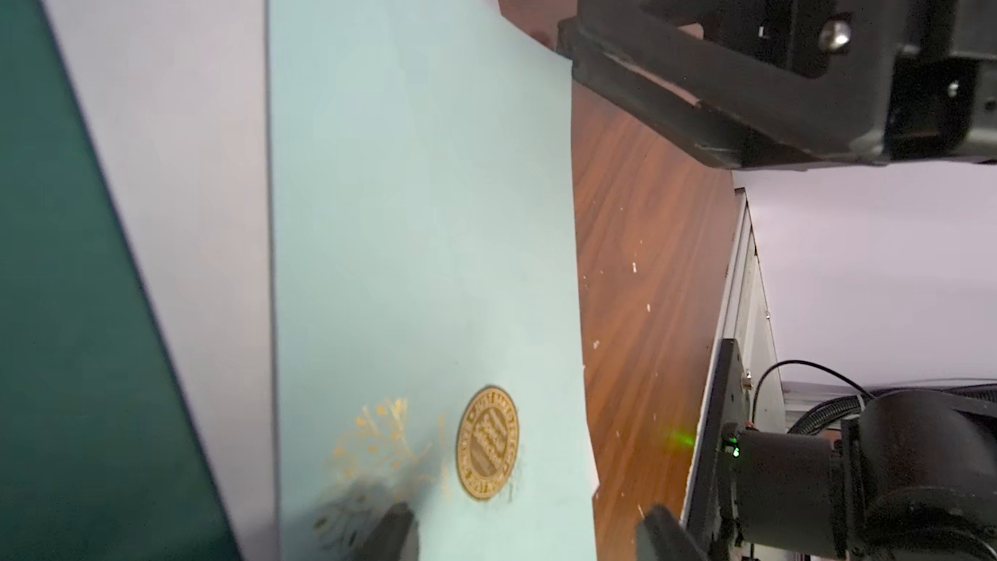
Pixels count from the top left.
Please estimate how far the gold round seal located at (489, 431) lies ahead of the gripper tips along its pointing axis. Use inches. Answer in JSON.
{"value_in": 1.2}
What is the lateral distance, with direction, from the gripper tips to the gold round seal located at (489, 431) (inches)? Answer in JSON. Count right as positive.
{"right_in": -0.3}
